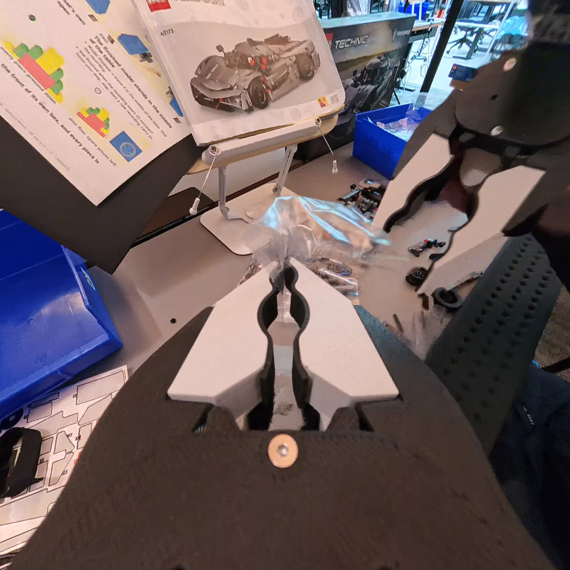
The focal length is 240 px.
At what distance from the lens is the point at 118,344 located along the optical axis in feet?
1.017

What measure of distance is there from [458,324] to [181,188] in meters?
0.643

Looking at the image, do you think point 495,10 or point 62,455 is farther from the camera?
point 495,10

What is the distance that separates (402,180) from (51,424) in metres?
0.455

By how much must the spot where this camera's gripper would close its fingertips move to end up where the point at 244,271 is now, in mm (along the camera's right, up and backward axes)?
(-73, 8, -280)

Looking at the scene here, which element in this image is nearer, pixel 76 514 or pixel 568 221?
pixel 76 514

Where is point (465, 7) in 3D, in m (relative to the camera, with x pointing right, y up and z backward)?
(3.047, 4.667, -4.027)

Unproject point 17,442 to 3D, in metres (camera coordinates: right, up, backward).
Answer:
(-0.299, -0.176, -0.266)

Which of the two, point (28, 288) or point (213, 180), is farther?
point (213, 180)

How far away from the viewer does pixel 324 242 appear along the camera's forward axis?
149 mm

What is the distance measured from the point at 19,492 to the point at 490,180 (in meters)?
0.493

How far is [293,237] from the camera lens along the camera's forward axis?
0.134 meters

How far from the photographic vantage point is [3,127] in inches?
10.98

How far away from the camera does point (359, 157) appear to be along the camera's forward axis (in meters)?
0.684

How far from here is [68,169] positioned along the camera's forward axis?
0.978 feet

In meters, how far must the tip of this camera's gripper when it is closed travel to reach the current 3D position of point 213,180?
0.566

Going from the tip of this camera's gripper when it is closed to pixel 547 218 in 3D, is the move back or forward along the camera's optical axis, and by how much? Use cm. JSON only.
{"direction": "forward", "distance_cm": 7.1}

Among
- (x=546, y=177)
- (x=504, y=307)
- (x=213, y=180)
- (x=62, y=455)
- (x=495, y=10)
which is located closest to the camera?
(x=546, y=177)

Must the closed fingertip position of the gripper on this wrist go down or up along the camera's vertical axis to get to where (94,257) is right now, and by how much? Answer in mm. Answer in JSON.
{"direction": "up", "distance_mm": 22}

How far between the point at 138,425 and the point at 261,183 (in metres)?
0.630

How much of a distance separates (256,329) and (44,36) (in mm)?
445

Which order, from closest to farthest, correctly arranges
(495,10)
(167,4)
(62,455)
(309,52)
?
1. (62,455)
2. (167,4)
3. (309,52)
4. (495,10)

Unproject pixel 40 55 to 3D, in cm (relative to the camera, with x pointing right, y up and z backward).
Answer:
(-28.2, 26.5, -27.6)

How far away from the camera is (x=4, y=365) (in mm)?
324

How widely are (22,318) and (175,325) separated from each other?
0.775 ft

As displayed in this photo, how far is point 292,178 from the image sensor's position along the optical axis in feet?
2.060

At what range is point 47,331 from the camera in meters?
0.355
